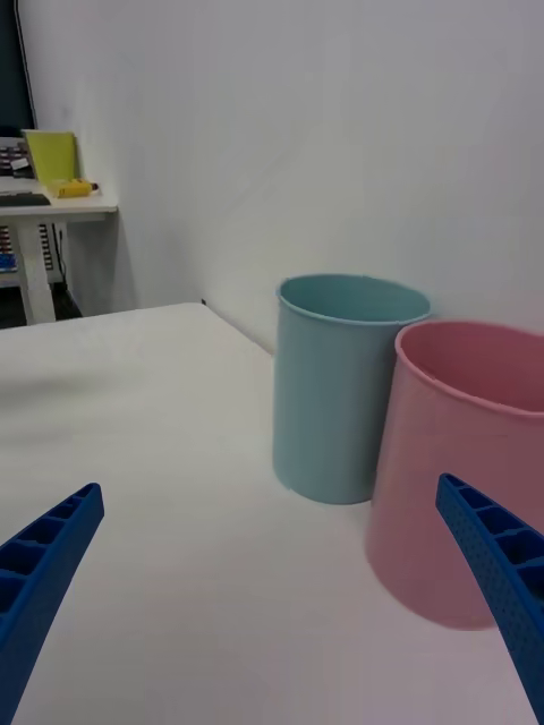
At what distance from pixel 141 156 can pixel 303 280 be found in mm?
986

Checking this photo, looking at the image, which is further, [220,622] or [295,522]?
[295,522]

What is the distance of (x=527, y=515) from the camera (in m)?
0.321

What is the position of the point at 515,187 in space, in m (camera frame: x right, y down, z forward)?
(0.226, -0.163, 0.402)

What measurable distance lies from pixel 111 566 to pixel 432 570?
287 millimetres

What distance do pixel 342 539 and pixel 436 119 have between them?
1.461 feet

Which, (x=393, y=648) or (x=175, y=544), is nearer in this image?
(x=393, y=648)

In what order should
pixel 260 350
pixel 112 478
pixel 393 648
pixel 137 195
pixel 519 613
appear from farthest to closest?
pixel 137 195 → pixel 260 350 → pixel 112 478 → pixel 393 648 → pixel 519 613

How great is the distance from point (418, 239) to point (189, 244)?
70.3cm

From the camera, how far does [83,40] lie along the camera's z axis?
154.8 centimetres

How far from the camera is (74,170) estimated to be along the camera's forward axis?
6.661ft

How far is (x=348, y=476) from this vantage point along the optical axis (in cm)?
48.3

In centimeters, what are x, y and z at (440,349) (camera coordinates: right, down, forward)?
(16.2, -1.6, 41.7)

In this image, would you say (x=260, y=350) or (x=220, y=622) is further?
(x=260, y=350)

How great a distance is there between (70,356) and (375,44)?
65.5cm

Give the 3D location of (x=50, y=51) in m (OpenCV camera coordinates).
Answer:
(-1.006, -1.462, 2.043)

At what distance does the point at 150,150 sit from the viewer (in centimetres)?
120.5

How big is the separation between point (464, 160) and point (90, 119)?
169.7 centimetres

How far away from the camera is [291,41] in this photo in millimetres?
627

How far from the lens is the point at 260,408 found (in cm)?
67.3

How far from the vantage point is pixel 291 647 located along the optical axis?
35.8 cm

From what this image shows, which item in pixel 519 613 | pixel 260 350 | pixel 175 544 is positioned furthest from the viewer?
pixel 260 350

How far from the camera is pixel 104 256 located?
76.89 inches
